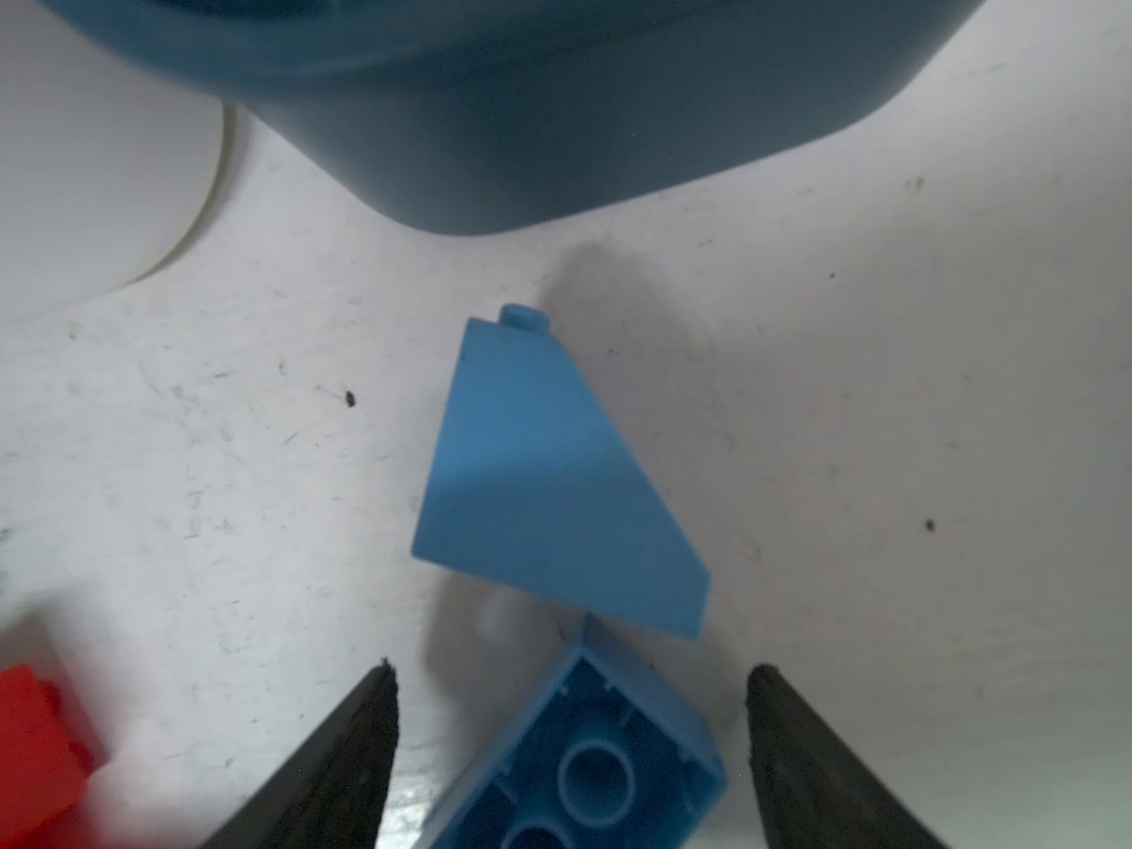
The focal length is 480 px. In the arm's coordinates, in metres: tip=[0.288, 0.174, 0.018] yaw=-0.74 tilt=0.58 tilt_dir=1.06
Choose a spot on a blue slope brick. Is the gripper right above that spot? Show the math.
Blue slope brick: at (545, 514)
Going straight down, the gripper lands at: (568, 688)
Offset right in the picture: about 0.000 m
Offset up in the picture: about 0.034 m
Picture right, in the arm's axes = (cos(yaw), sin(yaw)) = (cos(-0.74), sin(-0.74)) = (0.738, -0.674)
Picture up, in the arm's axes = (-sin(yaw), cos(yaw)) = (0.674, 0.738)
Move = offset right * picture right + offset up * picture up = 0.000 * (0.738, -0.674) + 0.034 * (0.674, 0.738) = (0.023, 0.025) m
Target = tip + move = (0.288, 0.174) + (0.023, 0.025) = (0.311, 0.199) m
Length of the move = sqrt(0.023^2 + 0.025^2) = 0.034 m
Lined up (within 0.02 m)? 0.034 >= 0.02, so no
